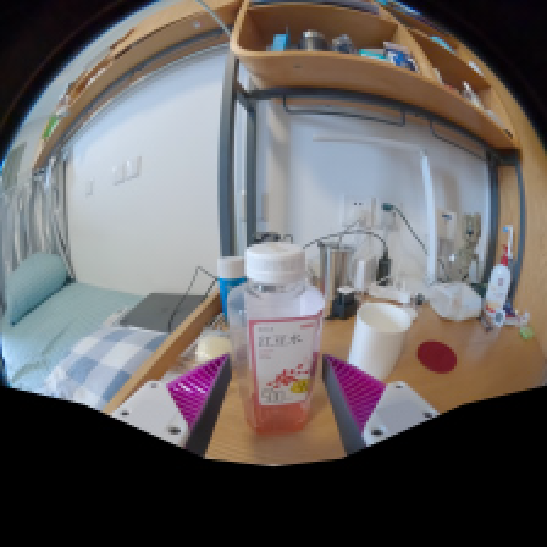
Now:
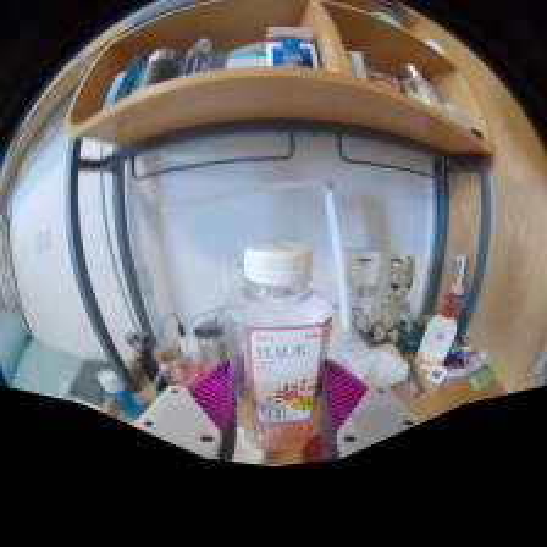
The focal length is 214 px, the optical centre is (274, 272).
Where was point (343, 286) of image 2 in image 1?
[433, 231]
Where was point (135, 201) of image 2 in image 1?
[263, 138]
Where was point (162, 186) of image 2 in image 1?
[293, 127]
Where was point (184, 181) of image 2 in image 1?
[313, 130]
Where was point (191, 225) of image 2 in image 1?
[317, 164]
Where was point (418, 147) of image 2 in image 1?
[476, 138]
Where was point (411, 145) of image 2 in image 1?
[472, 135]
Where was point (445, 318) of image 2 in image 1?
[504, 266]
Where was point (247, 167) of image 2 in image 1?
[364, 130]
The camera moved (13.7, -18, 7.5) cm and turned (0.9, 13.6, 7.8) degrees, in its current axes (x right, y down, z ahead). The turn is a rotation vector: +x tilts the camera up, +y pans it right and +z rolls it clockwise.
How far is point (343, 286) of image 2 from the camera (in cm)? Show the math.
Match in image 1: (433, 231)
Lens distortion: too large to triangulate
Estimated depth ≈ 44.7 cm
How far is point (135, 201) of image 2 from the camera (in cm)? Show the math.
Match in image 1: (263, 138)
Lens distortion: too large to triangulate
Estimated depth ≈ 41.6 cm
